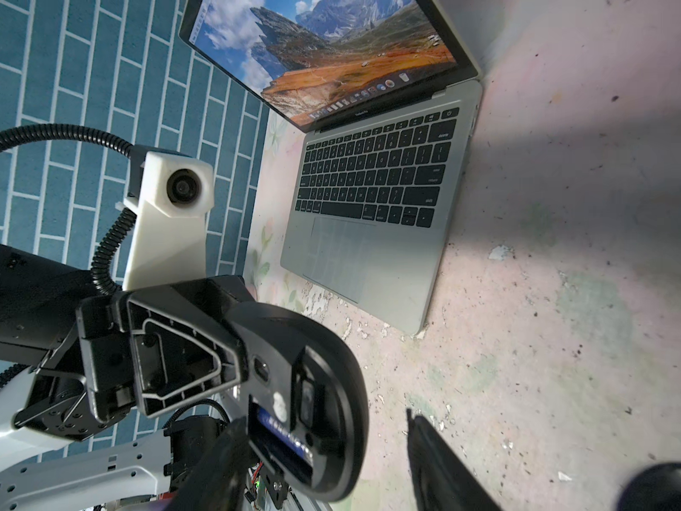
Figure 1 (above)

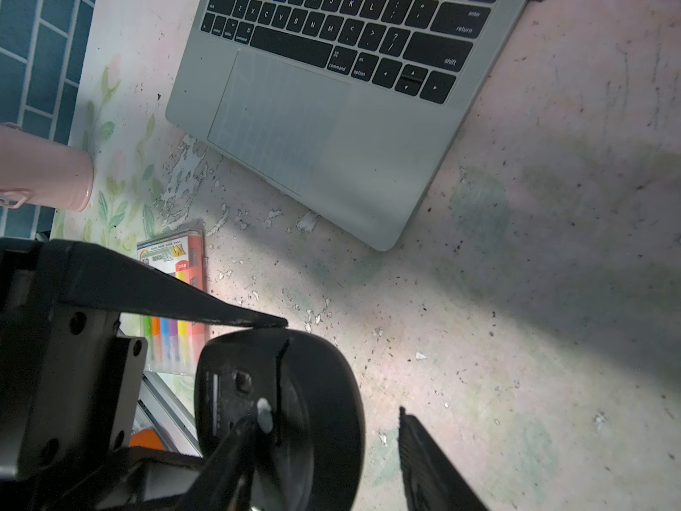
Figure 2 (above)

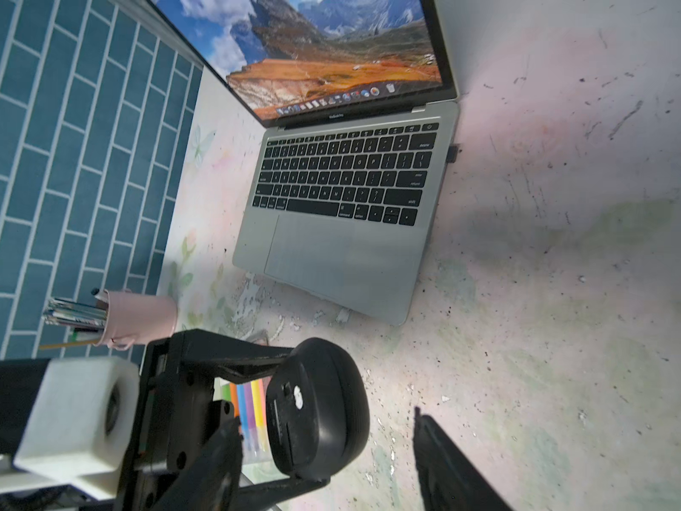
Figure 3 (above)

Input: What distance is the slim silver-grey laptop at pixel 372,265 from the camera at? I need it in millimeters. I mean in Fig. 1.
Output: 321
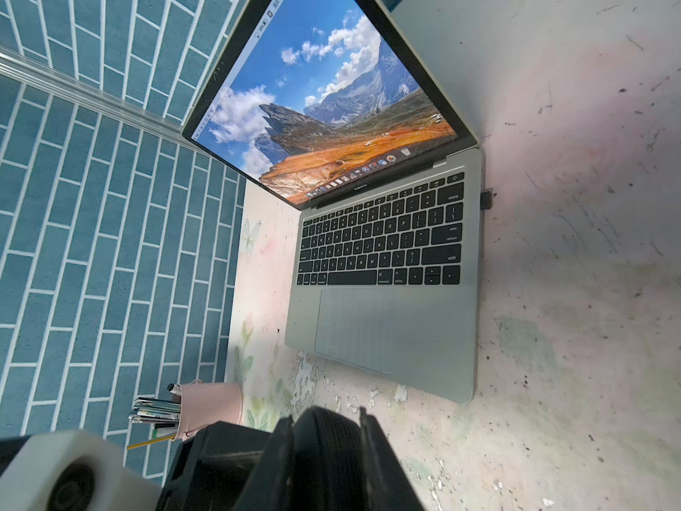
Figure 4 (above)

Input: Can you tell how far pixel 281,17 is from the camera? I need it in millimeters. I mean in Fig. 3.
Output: 275
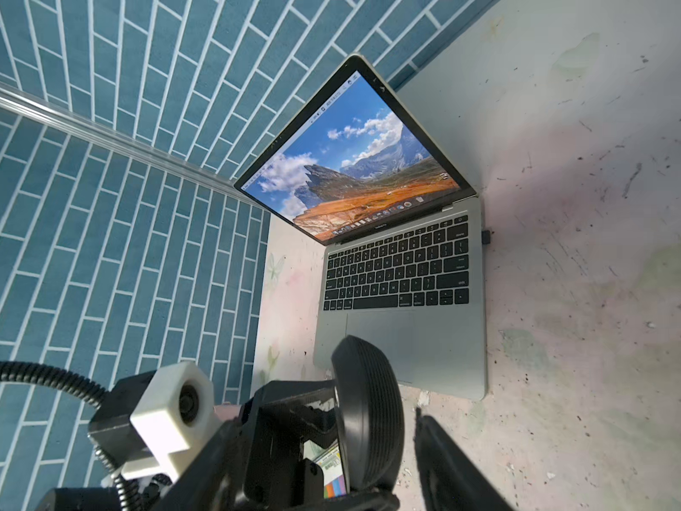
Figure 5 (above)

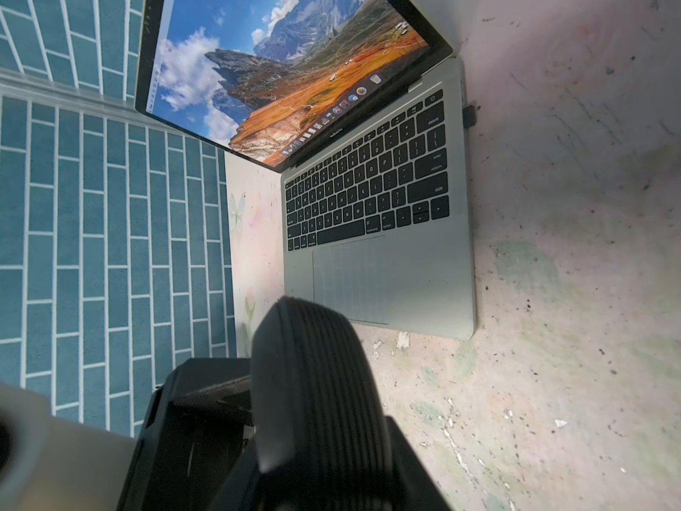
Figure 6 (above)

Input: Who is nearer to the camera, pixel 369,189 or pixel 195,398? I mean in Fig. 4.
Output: pixel 369,189
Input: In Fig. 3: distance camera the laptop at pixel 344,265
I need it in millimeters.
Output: 334
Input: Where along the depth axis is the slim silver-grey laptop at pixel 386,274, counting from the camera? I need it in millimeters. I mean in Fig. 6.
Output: 298
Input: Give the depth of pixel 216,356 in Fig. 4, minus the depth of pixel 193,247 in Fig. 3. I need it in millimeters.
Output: 121
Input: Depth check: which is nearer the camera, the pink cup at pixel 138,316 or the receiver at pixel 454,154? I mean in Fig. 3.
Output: receiver
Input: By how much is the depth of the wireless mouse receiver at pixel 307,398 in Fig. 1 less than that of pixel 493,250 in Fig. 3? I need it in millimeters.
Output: 164
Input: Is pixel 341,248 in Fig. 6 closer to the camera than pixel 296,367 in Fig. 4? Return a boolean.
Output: true
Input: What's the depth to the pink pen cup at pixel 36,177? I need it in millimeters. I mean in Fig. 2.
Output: 360
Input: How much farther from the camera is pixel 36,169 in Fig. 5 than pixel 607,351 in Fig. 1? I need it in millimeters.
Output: 393
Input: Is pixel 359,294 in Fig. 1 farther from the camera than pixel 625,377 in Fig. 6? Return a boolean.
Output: true
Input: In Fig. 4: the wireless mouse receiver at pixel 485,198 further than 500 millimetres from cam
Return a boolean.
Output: false
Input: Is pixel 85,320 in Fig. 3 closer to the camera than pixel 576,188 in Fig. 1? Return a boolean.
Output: false
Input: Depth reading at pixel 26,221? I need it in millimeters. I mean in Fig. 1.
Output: 471
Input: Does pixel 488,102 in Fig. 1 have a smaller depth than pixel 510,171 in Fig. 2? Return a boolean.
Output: false
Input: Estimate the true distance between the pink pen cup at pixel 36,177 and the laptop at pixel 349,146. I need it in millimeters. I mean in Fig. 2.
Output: 441
